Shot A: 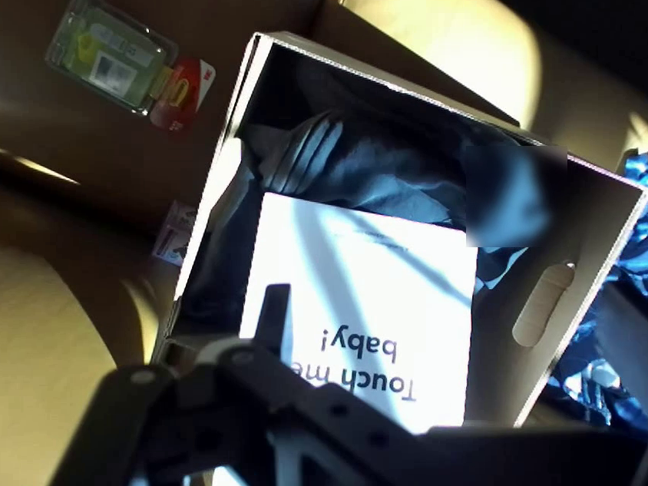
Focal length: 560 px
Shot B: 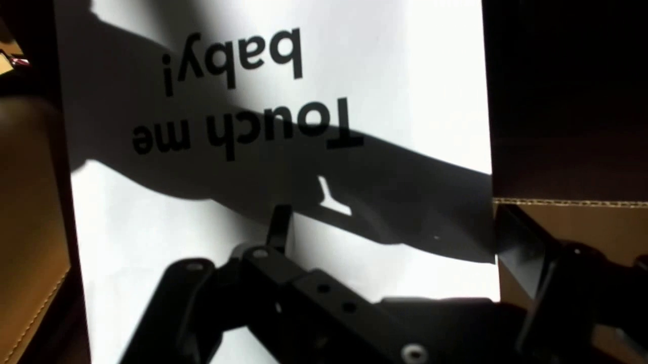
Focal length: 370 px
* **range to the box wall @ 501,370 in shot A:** 25.4 inches
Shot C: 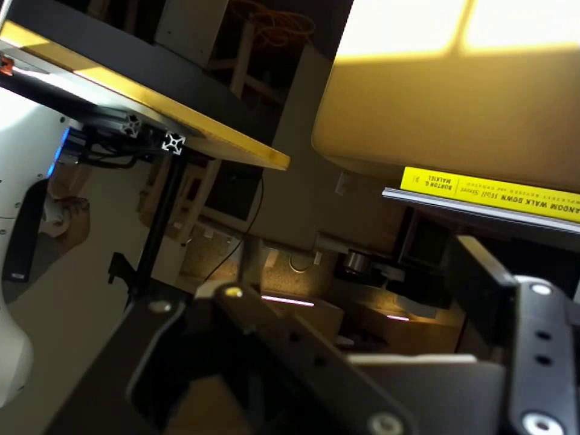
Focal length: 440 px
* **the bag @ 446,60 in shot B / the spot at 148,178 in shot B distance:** 6.2 inches
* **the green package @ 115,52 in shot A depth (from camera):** 27.3 inches
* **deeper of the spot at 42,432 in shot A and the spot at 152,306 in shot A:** The spot at 152,306 in shot A
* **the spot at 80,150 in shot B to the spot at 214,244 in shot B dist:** 3.8 inches
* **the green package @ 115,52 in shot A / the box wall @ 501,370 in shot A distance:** 23.5 inches
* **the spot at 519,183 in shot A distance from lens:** 20.8 inches
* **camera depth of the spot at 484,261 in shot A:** 24.5 inches
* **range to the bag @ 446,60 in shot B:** 6.0 inches
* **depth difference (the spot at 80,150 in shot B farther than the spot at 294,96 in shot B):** 1.4 inches
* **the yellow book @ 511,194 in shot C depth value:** 18.3 inches
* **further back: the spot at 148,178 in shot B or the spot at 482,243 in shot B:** The spot at 148,178 in shot B
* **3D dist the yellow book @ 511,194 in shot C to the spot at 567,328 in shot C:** 15.9 inches
